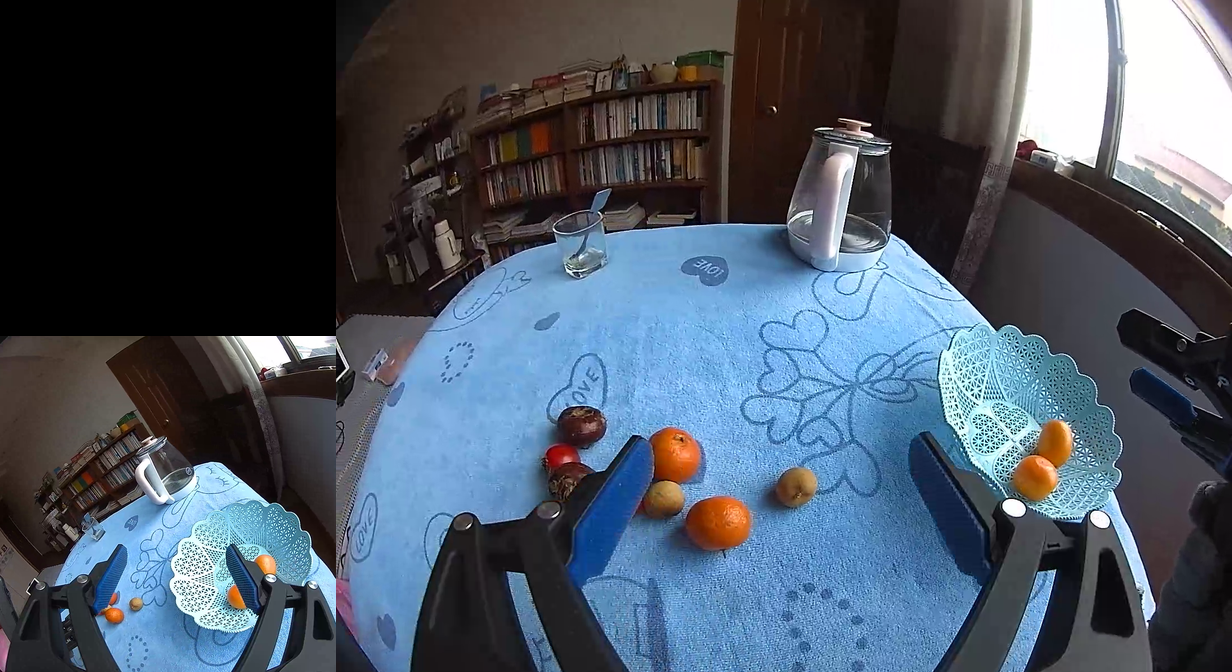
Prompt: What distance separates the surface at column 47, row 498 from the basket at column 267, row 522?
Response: 3355 millimetres

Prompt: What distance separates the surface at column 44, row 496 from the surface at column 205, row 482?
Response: 3272 millimetres

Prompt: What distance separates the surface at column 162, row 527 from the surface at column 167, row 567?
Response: 128 millimetres

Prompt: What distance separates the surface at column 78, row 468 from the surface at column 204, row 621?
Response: 2236 millimetres

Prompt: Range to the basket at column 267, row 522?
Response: 230 millimetres

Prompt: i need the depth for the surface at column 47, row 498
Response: 2447 millimetres

